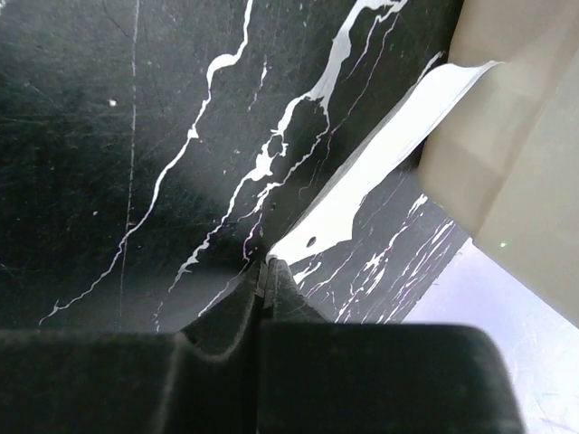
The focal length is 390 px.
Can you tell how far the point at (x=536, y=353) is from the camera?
44 cm.
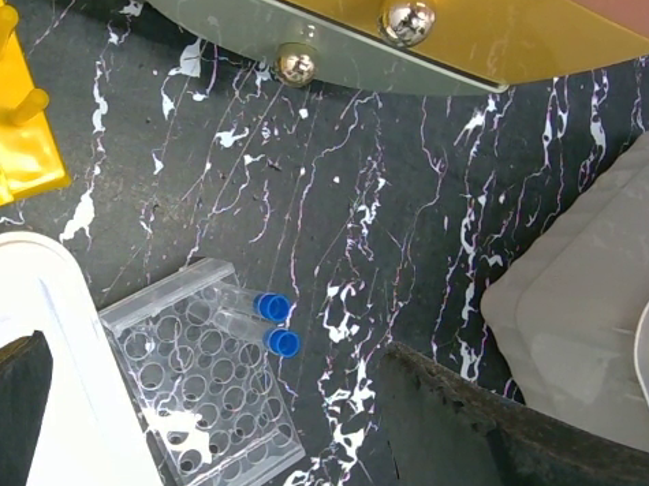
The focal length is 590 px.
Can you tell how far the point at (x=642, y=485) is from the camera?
7 cm.
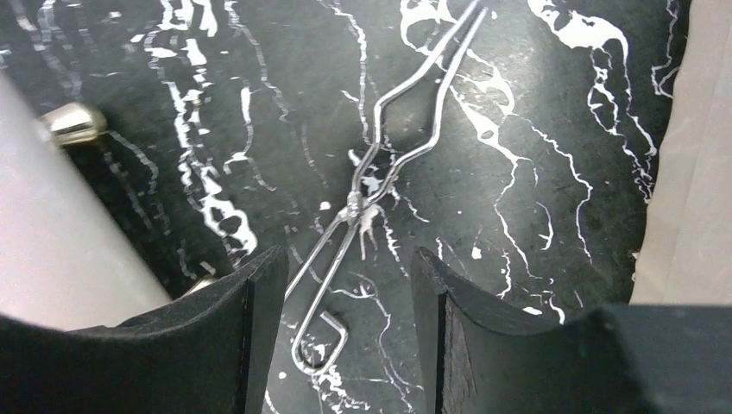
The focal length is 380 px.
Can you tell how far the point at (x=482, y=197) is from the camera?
20 cm.
